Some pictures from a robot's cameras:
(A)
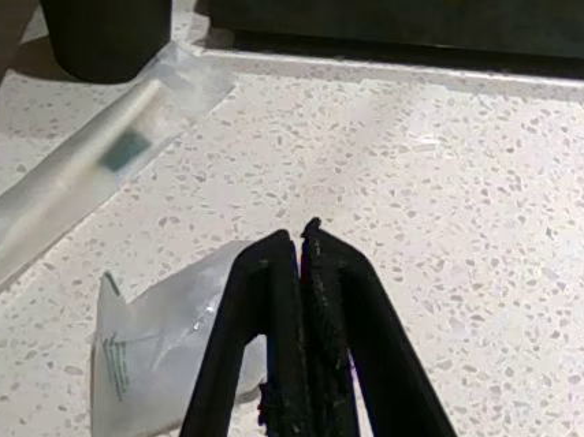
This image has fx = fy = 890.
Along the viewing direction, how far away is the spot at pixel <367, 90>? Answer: 17.7 inches.
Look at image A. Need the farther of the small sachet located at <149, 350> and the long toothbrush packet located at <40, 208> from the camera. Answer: The long toothbrush packet.
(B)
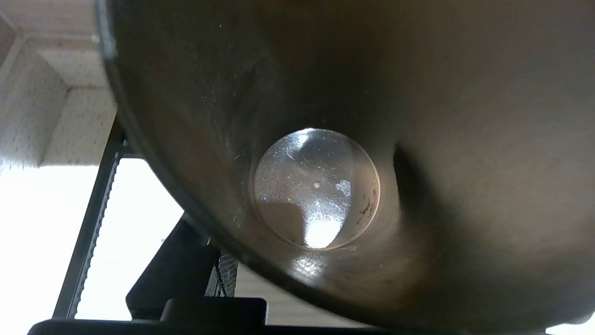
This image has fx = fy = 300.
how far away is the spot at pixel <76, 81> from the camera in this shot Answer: 10.4 inches.
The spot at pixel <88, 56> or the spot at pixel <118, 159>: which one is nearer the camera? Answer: The spot at pixel <118, 159>.
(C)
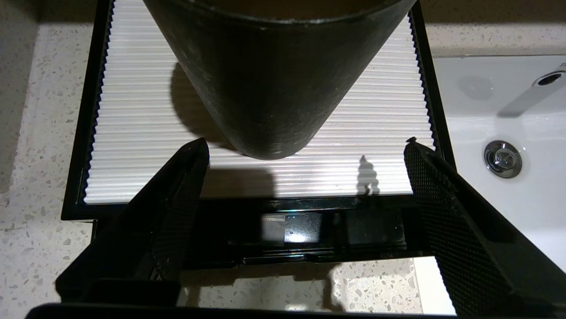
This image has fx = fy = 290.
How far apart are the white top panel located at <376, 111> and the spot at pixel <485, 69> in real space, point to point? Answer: 8.6 inches.
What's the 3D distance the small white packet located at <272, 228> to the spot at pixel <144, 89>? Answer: 4.3 inches.
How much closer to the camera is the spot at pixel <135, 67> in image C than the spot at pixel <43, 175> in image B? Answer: 2.5 inches.
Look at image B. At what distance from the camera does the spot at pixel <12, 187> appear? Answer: 8.3 inches.
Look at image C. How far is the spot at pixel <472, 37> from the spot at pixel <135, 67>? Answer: 11.9 inches.
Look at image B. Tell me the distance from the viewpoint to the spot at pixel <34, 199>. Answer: 8.9 inches.
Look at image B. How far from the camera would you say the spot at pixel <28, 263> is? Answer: 8.2 inches.
